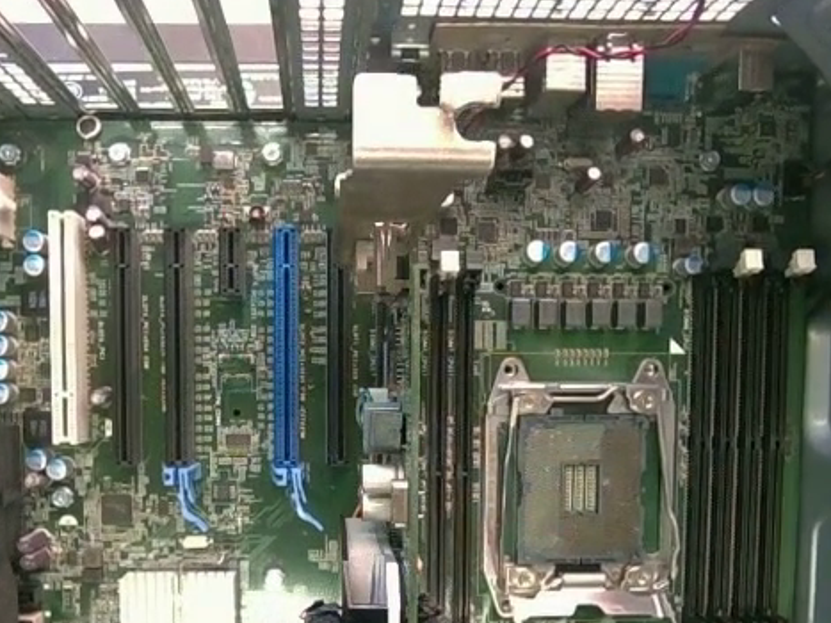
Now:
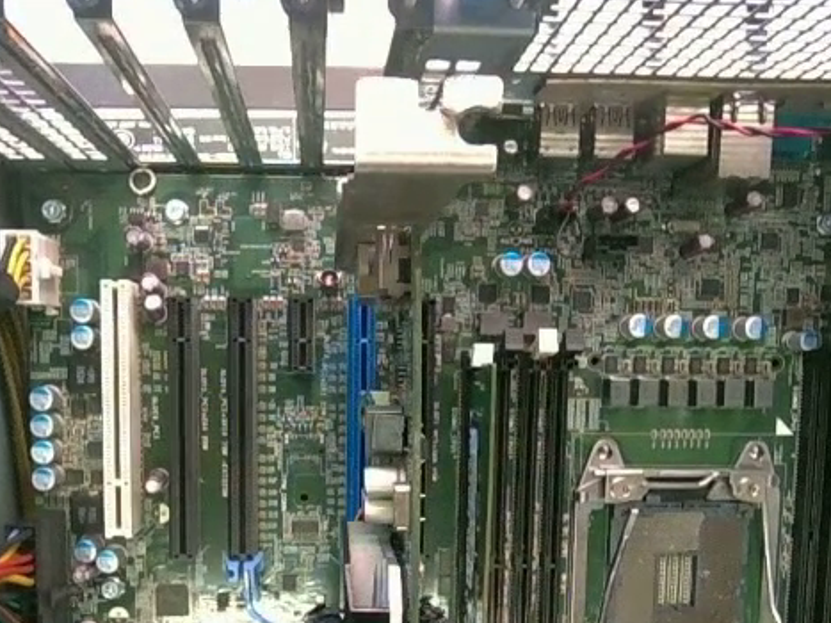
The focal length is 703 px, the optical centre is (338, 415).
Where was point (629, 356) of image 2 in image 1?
[531, 282]
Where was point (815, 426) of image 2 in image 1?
[704, 343]
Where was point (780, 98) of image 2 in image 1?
[648, 39]
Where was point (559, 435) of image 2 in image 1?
[467, 352]
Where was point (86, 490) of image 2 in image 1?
[38, 406]
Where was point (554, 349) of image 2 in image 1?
[455, 269]
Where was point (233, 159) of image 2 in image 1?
[170, 107]
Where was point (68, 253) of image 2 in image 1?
[22, 192]
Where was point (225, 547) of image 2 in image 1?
[163, 457]
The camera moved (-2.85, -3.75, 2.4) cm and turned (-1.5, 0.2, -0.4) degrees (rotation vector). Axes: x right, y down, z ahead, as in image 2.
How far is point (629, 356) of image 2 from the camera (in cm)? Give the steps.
In image 1: (531, 282)
Lens distortion: small
Without the rotation = (531, 282) rotated by (1.5, -0.2, 0.4) degrees = (530, 264)
Shift in x = 530 − 629 = -99 px
Pixels from centre = 530 − 338 = 192 px
Depth = (focal length × move right − pixels from centre × move ahead) / shift = (703 × (-2.85) − 192 × 2.4) / (-99) = (-2003.55 − 460.8) / (-99) = -2464.35 / (-99) = 24.9 cm
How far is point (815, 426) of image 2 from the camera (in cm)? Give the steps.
In image 1: (704, 343)
Lens distortion: small
Without the rotation = (704, 343) rotated by (1.5, -0.2, 0.4) degrees = (703, 327)
Shift in x = 703 − 815 = -112 px
Pixels from centre = 703 − 338 = 365 px
Depth = (focal length × move right − pixels from centre × move ahead) / shift = (703 × (-2.85) − 365 × 2.4) / (-112) = (-2003.55 − 876) / (-112) = -2879.55 / (-112) = 25.7 cm
